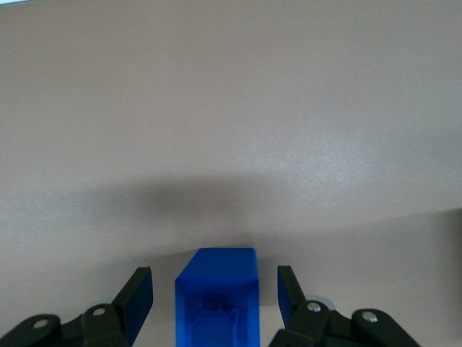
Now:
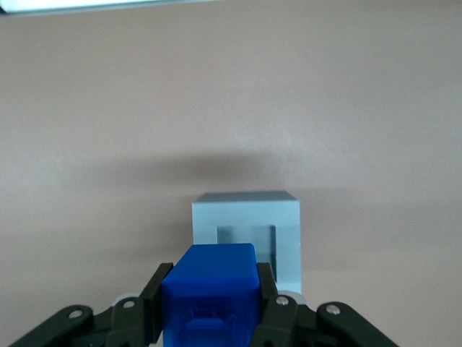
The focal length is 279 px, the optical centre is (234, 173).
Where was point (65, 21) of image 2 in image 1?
out of view
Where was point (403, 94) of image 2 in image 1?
out of view
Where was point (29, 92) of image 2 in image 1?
[194, 83]
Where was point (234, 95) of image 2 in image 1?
out of view
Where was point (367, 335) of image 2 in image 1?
on the gripper
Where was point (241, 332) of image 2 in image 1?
moved
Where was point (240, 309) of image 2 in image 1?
moved
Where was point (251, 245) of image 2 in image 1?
moved
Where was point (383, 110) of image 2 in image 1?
out of view
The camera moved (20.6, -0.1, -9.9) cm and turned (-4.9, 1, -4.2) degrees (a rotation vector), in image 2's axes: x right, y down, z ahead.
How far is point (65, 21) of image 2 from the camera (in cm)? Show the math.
In image 1: out of view, so can't triangulate
Estimated depth ≈ 31.6 cm
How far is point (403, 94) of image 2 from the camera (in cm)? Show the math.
In image 1: out of view, so can't triangulate
Estimated depth ≈ 30.5 cm
